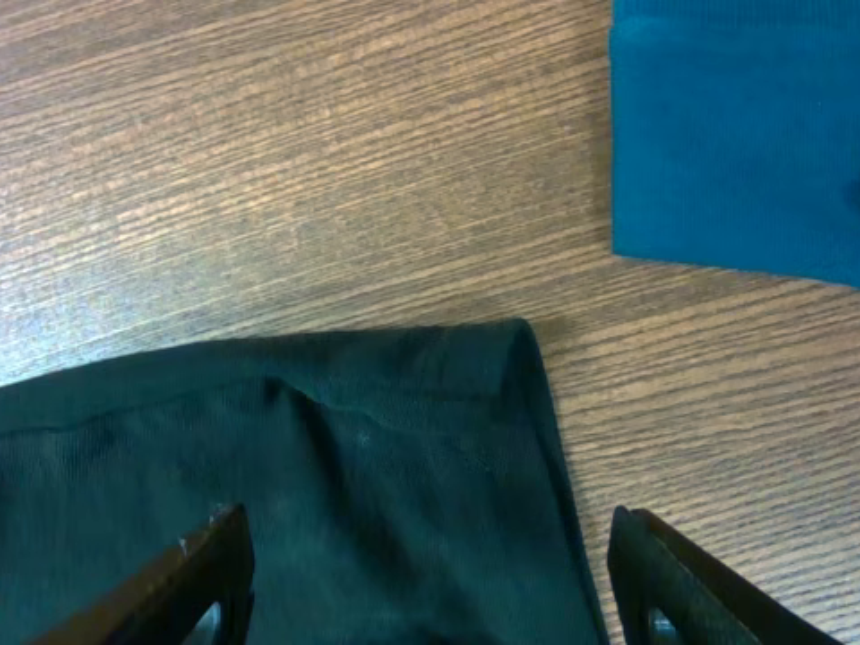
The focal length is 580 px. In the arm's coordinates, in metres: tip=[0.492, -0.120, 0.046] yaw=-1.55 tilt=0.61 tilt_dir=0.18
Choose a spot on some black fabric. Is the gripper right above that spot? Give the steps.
Black fabric: pixel (375, 432)
Going straight down, the gripper lands at: (467, 495)
Gap right in the image: about -0.025 m
Gap up in the image: about 0.016 m
Image right, in the arm's axes = (cos(yaw), sin(yaw)) = (cos(-1.55), sin(-1.55)) = (0.021, -1.000)
Image up, in the arm's axes = (-sin(yaw), cos(yaw)) = (1.000, 0.021)
Move = gap right * image right + gap up * image up = -0.025 * (0.021, -1.000) + 0.016 * (1.000, 0.021) = (0.015, 0.025) m
Target = tip + move = (0.492, -0.120) + (0.015, 0.025) = (0.507, -0.095) m
Length of the move = sqrt(0.015^2 + 0.025^2) = 0.029 m
Lined up (within 0.02 m)? 0.029 >= 0.02, so no
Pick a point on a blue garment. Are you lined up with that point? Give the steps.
Blue garment: pixel (817, 115)
Going straight down, the gripper lands at: (467, 495)
Gap right in the image: about 0.087 m
Gap up in the image: about 0.092 m
Image right, in the arm's axes = (cos(yaw), sin(yaw)) = (cos(-1.55), sin(-1.55)) = (0.021, -1.000)
Image up, in the arm's axes = (-sin(yaw), cos(yaw)) = (1.000, 0.021)
Move = gap right * image right + gap up * image up = 0.087 * (0.021, -1.000) + 0.092 * (1.000, 0.021) = (0.094, -0.085) m
Target = tip + move = (0.492, -0.120) + (0.094, -0.085) = (0.586, -0.205) m
Length of the move = sqrt(0.094^2 + (-0.085)^2) = 0.127 m
Lined up (within 0.02 m)? 0.127 >= 0.02, so no
